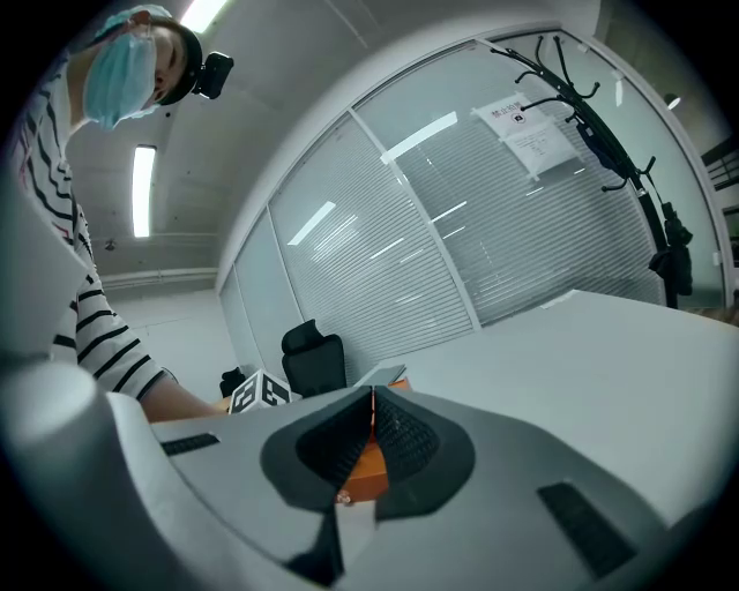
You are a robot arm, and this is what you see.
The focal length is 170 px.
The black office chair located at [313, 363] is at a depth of 105.3 cm.
